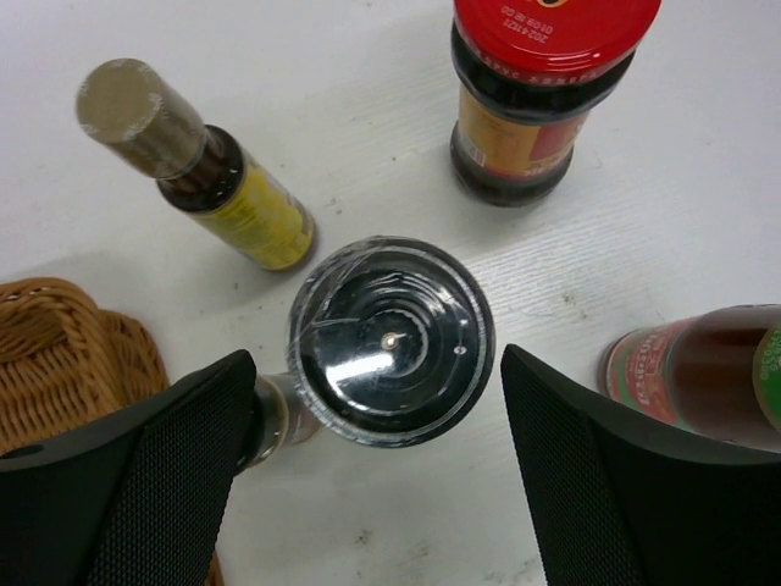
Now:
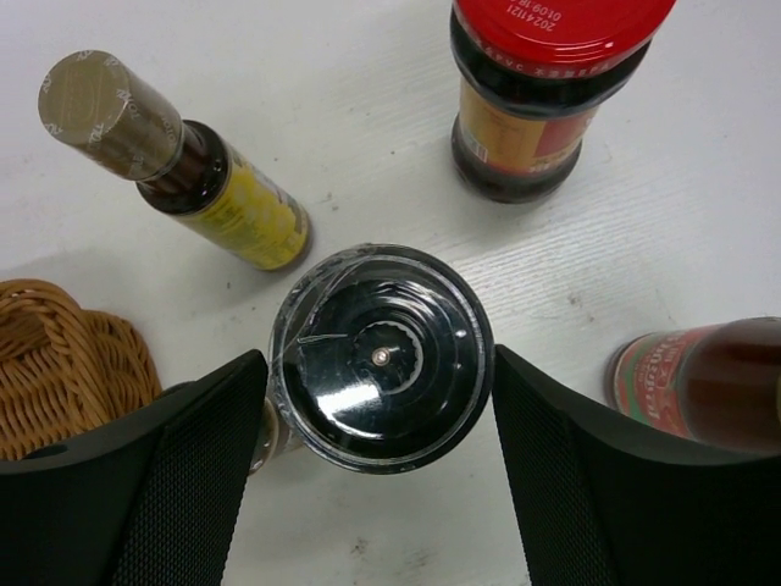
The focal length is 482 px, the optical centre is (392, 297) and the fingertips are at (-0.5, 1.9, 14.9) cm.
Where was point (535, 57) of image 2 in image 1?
[529, 66]
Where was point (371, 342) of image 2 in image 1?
[381, 327]
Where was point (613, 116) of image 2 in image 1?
[602, 125]
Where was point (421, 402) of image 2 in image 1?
[427, 382]
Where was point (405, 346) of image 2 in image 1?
[412, 332]
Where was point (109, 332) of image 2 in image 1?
[121, 330]
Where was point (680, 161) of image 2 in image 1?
[666, 167]
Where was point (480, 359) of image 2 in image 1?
[481, 341]
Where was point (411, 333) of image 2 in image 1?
[417, 320]
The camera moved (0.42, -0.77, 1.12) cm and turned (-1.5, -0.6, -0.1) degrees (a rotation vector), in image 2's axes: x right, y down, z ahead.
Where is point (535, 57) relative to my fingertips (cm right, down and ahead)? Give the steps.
In image 1: (529, 66)
Lens distortion: small
With the camera's turn undone = (529, 66) rotated by (1.5, 0.6, 0.1) degrees = (537, 50)
Shift in y = 50 - 57 = -7 px, too small to triangulate
Estimated depth ≈ 13.6 cm
Right of the camera = (x - centre x) × depth / focal length = (535 - 392) × 13.6 / 482 = 4.0 cm
Down from the camera = (y - centre y) × depth / focal length = (57 - 297) × 13.6 / 482 = -6.8 cm
From the fingertips = (right, down, depth) - fingertips = (4.0, -6.8, 13.6) - (-0.5, 1.9, 14.9) = (4.5, -8.7, -1.3) cm
Between the fingers? no
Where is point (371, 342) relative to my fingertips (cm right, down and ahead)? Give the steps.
In image 1: (381, 327)
Lens distortion: small
With the camera's turn undone = (381, 327) rotated by (1.5, 0.6, 0.1) degrees = (386, 314)
Shift in y = 314 - 342 = -28 px
Pixels from centre = 314 - 297 = 17 px
Depth = (focal length × move down - pixels from centre × move ahead) / shift = (482 × (-0.77) - 17 × 1.12) / (-28) = (-371.14 - 19.04) / (-28) = -390.18 / (-28) = 13.9 cm
Right of the camera = (x - centre x) × depth / focal length = (371 - 392) × 13.9 / 482 = -0.6 cm
Down from the camera = (y - centre y) × depth / focal length = (342 - 297) × 13.9 / 482 = 1.3 cm
From the fingertips = (right, down, depth) - fingertips = (-0.6, 1.3, 13.9) - (-0.5, 1.9, 14.9) = (-0.1, -0.6, -1.0) cm
Between the fingers? maybe
